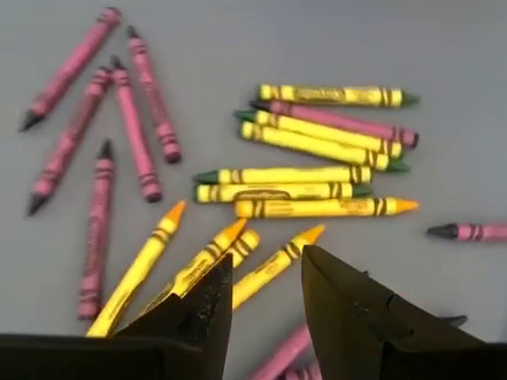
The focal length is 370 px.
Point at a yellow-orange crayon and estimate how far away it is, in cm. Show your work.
Pixel: (383, 206)
Endpoints: (235, 210), (417, 205)
Span in pixels = √((417 - 235)² + (210 - 205)²) = 182 px
True span ≈ 9.2 cm
Distance = focal length × true span / span in pixels = 370 × 9.2 / 182 = 18.7 cm
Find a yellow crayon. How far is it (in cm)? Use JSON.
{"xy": [158, 241], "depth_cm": 17.8}
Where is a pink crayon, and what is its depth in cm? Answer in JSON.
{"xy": [137, 46], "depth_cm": 21.4}
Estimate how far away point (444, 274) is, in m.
0.18
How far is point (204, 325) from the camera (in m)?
0.06
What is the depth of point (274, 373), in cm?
16.0
